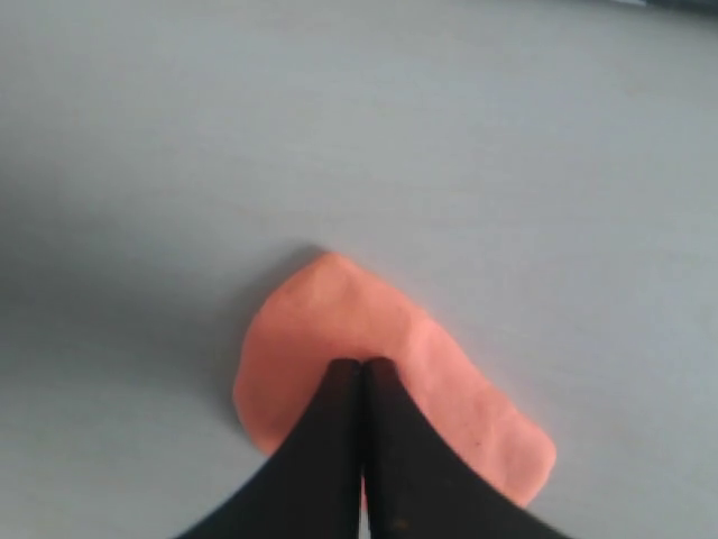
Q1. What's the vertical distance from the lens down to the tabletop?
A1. 103 mm.

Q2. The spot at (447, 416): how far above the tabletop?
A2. 0 mm.

